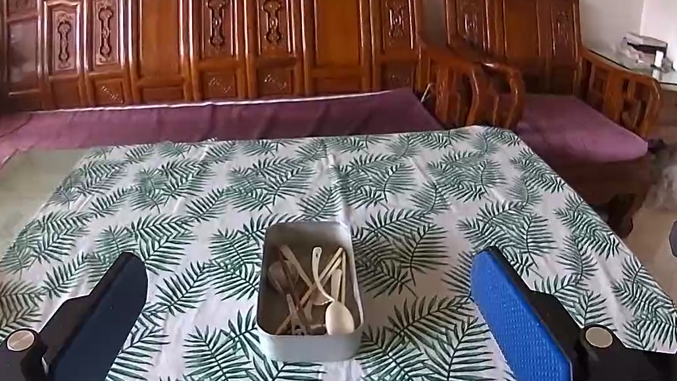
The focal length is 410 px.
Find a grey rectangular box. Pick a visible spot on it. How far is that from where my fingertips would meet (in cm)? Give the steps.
Where the fingertips would meet: pixel (309, 245), depth ≈ 13.1 cm
Grey rectangular box: pixel (309, 341), depth ≈ 40.1 cm
Forward = object depth − fingertip depth = 40.1 − 13.1 = 27.0 cm
Right of the fingertips ≈ 0.0 cm
Down from the fingertips ≈ 18.3 cm
Straight-line distance = √(forward² + right² + down²) = √(27.0² + 0.0² + 18.3²) = 32.6 cm
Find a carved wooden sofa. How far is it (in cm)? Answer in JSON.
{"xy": [245, 61], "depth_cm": 153.0}
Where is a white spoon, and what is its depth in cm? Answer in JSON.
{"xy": [339, 318], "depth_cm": 43.0}
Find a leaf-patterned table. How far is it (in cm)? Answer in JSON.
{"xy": [443, 219], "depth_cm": 66.2}
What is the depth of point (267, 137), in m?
1.216
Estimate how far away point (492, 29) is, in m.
1.530
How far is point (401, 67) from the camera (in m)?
1.560
